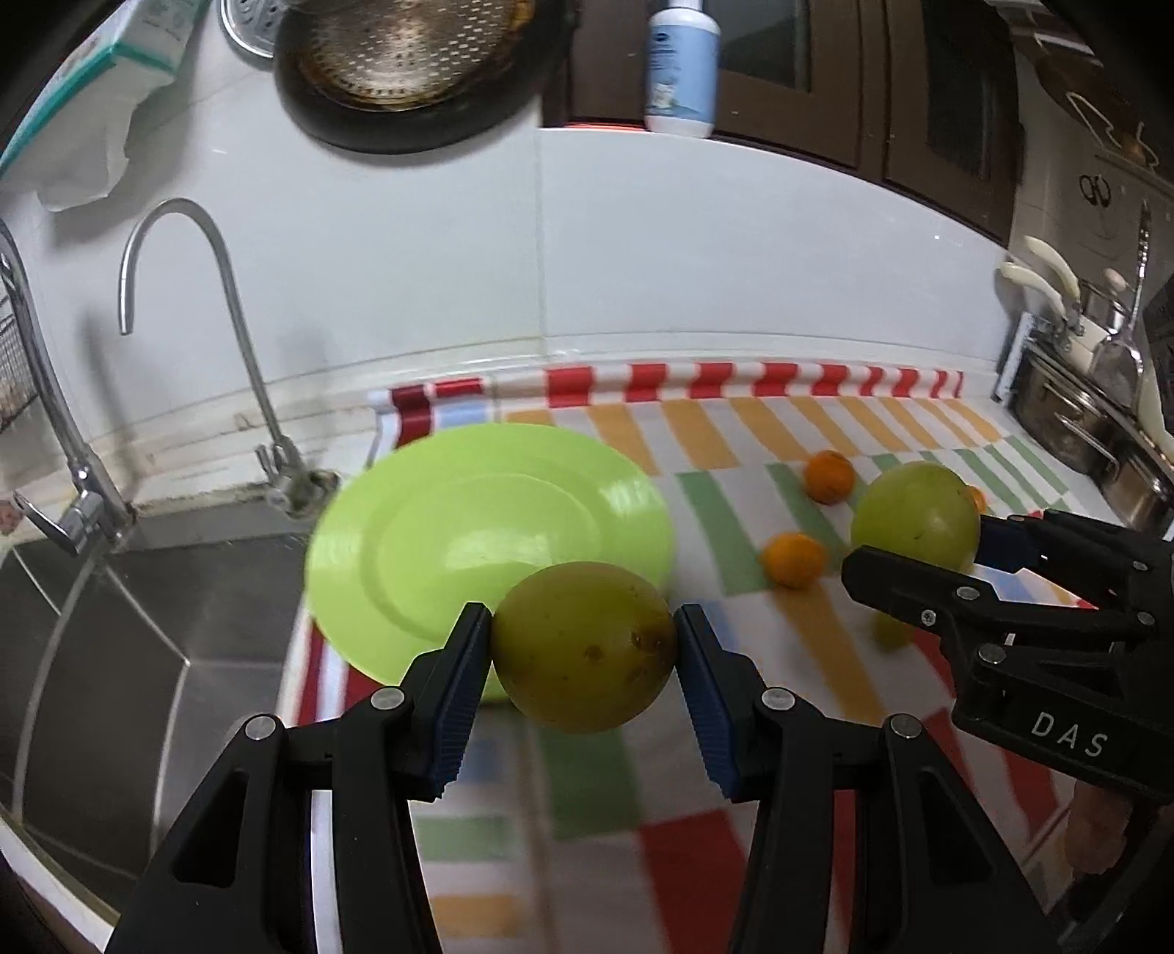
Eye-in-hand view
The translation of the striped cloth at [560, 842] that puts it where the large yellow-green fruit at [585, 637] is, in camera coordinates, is 10 mm right, 110 mm up and 49 mm back.
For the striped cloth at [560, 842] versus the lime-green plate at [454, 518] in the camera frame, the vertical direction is down.
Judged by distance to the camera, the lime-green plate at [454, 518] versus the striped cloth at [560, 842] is farther.
